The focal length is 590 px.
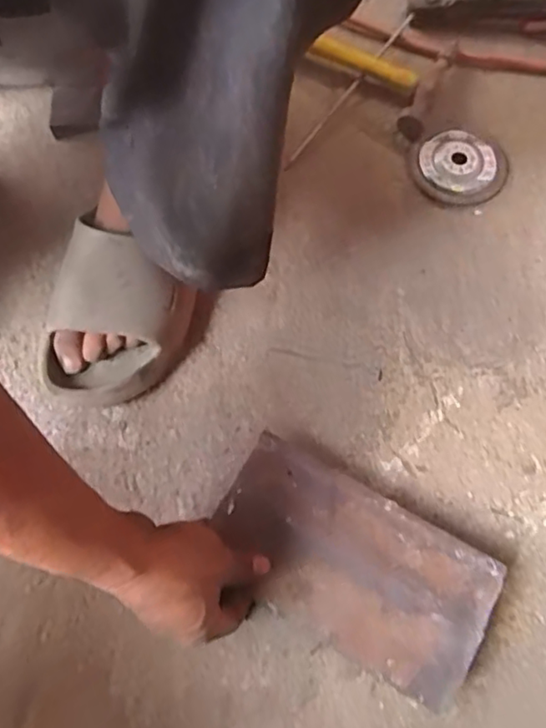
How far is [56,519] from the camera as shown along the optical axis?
1.012 ft

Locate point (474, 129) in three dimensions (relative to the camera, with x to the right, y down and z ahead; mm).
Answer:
(202, -235, 595)

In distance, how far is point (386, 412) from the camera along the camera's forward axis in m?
0.513

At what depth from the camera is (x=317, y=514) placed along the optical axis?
0.462 m

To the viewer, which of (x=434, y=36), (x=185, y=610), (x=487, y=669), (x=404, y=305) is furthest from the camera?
(x=434, y=36)

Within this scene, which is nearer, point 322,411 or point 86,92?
point 322,411

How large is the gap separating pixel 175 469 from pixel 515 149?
17.58 inches

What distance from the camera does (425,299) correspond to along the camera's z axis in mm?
543

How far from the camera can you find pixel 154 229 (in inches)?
16.62

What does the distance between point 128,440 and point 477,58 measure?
51.9 cm

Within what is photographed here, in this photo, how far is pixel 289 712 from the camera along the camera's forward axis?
17.47 inches

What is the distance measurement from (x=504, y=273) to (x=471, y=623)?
0.306m

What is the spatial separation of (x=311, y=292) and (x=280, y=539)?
0.728 feet

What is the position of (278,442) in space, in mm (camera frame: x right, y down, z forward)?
(4, 64, 480)

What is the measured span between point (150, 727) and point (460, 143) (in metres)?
0.578

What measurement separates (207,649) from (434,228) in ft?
1.368

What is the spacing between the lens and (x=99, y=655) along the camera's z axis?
0.453 metres

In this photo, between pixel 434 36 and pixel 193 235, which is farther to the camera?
pixel 434 36

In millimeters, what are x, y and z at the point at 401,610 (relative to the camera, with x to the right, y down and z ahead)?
(94, 181, 436)

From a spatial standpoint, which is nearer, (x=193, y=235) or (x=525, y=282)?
(x=193, y=235)

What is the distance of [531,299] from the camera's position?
0.545 m

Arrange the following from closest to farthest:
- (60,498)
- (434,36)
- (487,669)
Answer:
(60,498)
(487,669)
(434,36)

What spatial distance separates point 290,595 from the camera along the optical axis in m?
0.442
